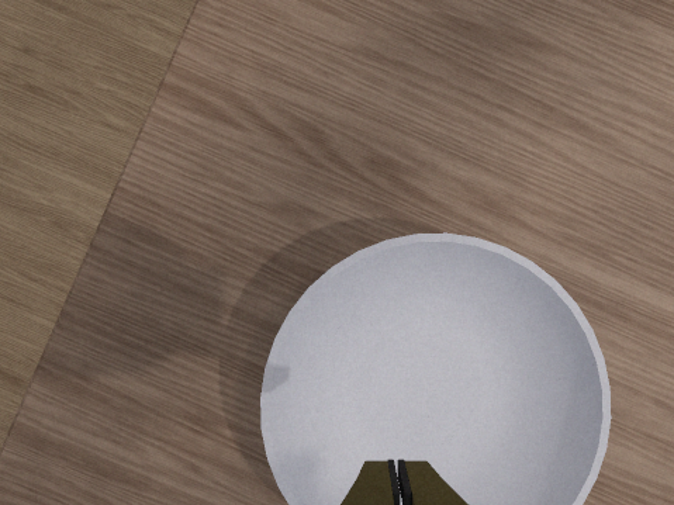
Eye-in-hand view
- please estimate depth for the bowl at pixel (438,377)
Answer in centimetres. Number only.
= 22.8
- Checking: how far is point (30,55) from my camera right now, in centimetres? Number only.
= 104.9
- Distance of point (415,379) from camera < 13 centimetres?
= No.
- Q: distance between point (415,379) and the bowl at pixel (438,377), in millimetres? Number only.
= 9
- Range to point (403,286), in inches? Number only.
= 8.7
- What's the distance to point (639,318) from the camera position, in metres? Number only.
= 0.232
